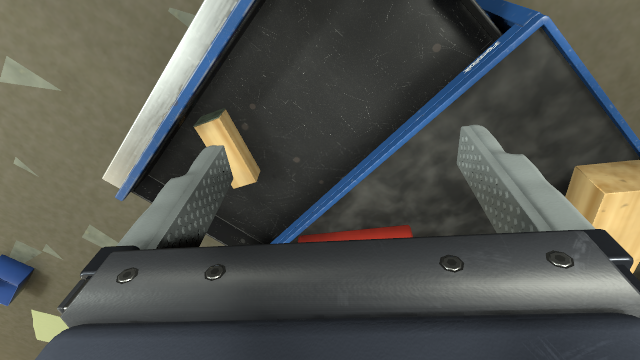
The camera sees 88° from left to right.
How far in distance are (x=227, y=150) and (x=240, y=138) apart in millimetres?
37

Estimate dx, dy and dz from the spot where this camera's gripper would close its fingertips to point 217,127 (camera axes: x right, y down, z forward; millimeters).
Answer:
(-183, -76, 405)

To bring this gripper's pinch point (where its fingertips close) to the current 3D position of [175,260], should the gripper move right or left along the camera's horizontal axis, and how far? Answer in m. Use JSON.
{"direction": "left", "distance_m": 0.043}

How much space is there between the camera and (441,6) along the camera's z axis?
485 mm

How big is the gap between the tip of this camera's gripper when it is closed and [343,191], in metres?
0.375

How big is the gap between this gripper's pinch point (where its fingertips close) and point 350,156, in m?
0.475

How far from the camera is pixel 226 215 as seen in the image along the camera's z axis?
2.410ft

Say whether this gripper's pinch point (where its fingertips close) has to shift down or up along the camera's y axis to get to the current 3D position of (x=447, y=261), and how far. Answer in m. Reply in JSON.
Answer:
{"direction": "down", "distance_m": 0.029}

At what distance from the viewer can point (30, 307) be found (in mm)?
2484

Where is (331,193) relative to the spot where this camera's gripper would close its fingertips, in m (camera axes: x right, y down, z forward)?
(0.010, 0.035, 0.403)

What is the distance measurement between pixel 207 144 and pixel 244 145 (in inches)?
2.63

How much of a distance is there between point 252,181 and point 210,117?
0.137m

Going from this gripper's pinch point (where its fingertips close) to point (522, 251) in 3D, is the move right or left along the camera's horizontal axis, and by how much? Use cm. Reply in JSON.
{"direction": "right", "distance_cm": 3.2}

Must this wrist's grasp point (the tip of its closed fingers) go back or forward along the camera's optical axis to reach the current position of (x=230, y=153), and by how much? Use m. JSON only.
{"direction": "forward", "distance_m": 0.433}

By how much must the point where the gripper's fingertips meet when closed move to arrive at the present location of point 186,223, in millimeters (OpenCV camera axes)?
(-59, 29, -40)

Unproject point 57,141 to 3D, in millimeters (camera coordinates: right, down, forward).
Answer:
(-1290, -189, 1648)

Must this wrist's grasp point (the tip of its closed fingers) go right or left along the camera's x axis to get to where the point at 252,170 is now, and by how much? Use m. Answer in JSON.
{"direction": "left", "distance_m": 0.136}

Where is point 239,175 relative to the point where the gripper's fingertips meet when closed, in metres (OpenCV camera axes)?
(-0.159, 0.004, 0.460)

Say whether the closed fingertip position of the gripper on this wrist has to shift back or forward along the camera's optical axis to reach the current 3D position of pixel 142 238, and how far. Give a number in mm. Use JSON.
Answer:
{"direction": "back", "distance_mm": 56}

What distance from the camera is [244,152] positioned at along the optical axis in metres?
0.615
